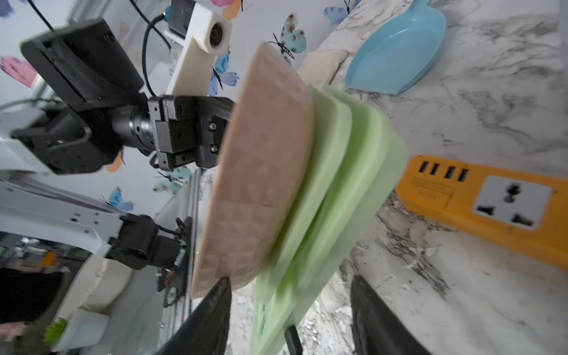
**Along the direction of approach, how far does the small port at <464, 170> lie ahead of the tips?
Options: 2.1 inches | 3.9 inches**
3.9 inches

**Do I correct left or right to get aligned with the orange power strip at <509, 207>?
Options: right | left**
right

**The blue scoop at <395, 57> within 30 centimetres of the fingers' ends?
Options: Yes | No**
No

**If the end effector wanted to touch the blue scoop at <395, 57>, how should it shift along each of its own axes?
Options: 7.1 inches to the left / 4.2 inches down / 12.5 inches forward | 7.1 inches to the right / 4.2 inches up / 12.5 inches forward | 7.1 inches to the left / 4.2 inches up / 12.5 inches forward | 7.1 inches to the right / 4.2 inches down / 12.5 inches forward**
7.1 inches to the right / 4.2 inches up / 12.5 inches forward

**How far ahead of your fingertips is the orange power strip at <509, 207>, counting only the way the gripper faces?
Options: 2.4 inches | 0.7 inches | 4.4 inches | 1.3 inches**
2.4 inches

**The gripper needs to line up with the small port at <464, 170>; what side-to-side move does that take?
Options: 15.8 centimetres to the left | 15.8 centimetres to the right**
15.8 centimetres to the right

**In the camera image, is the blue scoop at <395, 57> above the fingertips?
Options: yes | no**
yes

